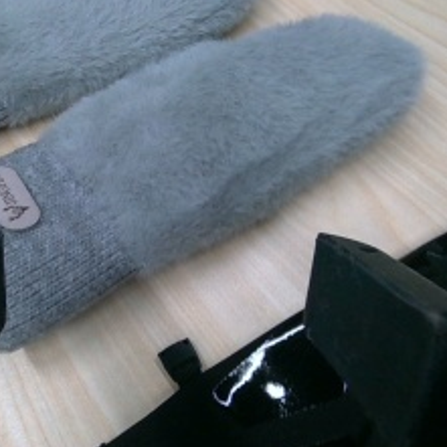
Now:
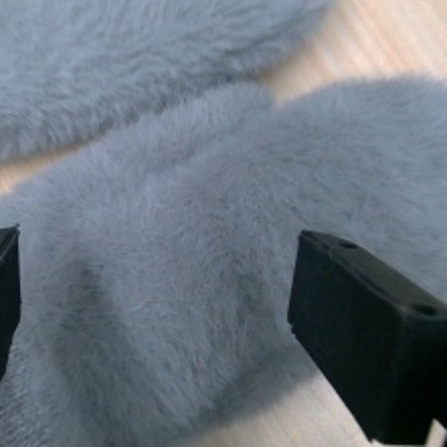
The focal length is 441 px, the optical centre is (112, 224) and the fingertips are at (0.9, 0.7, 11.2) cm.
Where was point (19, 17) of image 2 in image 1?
[61, 17]
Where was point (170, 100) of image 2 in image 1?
[163, 54]
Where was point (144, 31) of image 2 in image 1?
[141, 16]
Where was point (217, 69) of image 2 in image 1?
[191, 32]
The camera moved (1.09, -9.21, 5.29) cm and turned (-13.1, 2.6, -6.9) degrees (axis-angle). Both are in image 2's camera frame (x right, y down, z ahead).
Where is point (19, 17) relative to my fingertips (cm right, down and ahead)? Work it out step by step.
Same point in image 1: (61, 17)
Lens distortion: small
Corrected for the turn = (61, 17) rotated by (13.1, -2.6, 6.9) degrees = (67, -132)
Parallax in y = -132 - 17 = -149 px
Pixels from centre = -132 - 224 = -356 px
Depth = (focal length * move down - pixels from centre * move ahead) / parallax = (441 * (-9.21) - (-356) * 5.29) / (-149) = (-4061.61 - (-1883.24)) / (-149) = -2178.37 / (-149) = 14.6 cm
Right of the camera = (x - centre x) * depth / focal length = (19 - 112) * 14.6 / 441 = -3.1 cm
Down from the camera = (y - centre y) * depth / focal length = (17 - 224) * 14.6 / 441 = -6.9 cm
Offset = (right, down, depth) - fingertips = (-3.1, -6.9, 14.6) - (0.9, 0.7, 11.2) = (-4.0, -7.6, 3.4) cm
If I closed now, would that point be between the fingertips? no
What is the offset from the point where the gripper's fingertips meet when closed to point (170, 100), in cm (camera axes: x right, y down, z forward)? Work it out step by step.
Same point in image 1: (163, 54)
Lens distortion: small
Corrected for the turn = (163, 54) rotated by (13.1, -2.6, 6.9) degrees = (177, -66)
Parallax in y = -66 - 100 = -166 px
Pixels from centre = -66 - 224 = -290 px
Depth = (focal length * move down - pixels from centre * move ahead) / parallax = (441 * (-9.21) - (-290) * 5.29) / (-166) = (-4061.61 - (-1534.1)) / (-166) = -2527.51 / (-166) = 15.2 cm
Right of the camera = (x - centre x) * depth / focal length = (170 - 112) * 15.2 / 441 = 2.0 cm
Down from the camera = (y - centre y) * depth / focal length = (100 - 224) * 15.2 / 441 = -4.3 cm
Offset = (right, down, depth) - fingertips = (2.0, -4.3, 15.2) - (0.9, 0.7, 11.2) = (1.1, -5.0, 4.0) cm
If I closed now, would that point be between the fingertips? no
